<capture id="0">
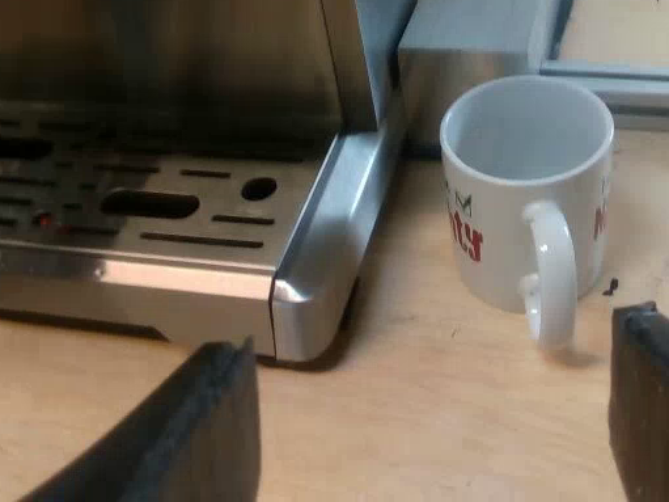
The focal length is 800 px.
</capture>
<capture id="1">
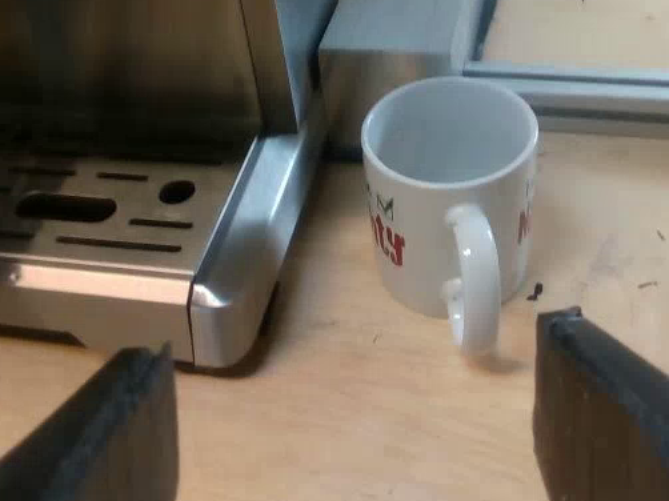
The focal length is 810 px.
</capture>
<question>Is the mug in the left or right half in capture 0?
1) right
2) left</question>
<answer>1)</answer>
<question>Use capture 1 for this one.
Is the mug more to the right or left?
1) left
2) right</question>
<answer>2)</answer>
